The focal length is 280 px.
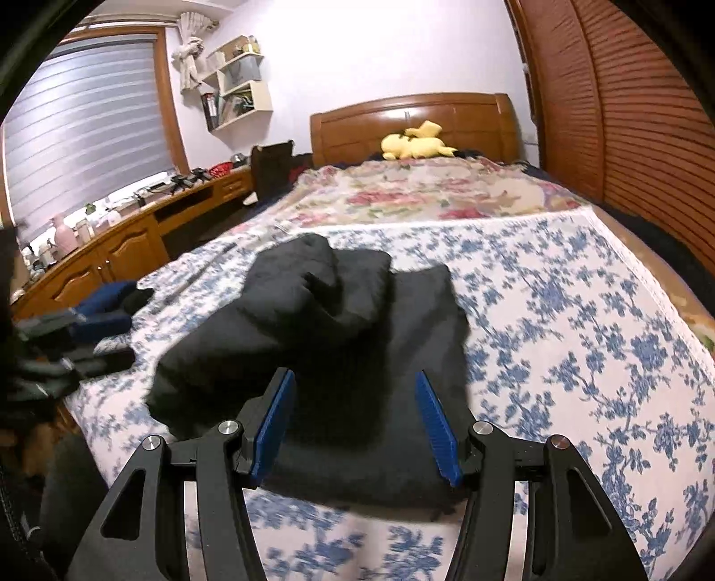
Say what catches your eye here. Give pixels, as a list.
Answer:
- bench [112, 250]

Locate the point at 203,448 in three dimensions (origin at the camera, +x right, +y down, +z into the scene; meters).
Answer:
(-0.044, 0.039, 0.066)

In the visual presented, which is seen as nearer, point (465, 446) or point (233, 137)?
point (465, 446)

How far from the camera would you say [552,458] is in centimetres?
6.1

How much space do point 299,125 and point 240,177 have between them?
65.0cm

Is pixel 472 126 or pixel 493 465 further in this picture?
pixel 472 126

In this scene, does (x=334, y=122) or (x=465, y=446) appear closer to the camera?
(x=465, y=446)

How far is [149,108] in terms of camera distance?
4.309 ft

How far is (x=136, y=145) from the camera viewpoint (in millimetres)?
1325

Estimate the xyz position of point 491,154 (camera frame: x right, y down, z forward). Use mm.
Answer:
(920, -1101, 1713)

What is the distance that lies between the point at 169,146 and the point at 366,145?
1519mm

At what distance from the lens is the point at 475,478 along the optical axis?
64 millimetres

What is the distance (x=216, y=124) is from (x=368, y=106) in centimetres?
123.7

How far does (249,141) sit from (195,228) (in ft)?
3.633

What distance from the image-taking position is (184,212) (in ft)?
4.639

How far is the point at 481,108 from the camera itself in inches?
61.90

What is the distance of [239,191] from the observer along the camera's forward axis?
1.875 metres

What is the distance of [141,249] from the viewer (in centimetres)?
112.3
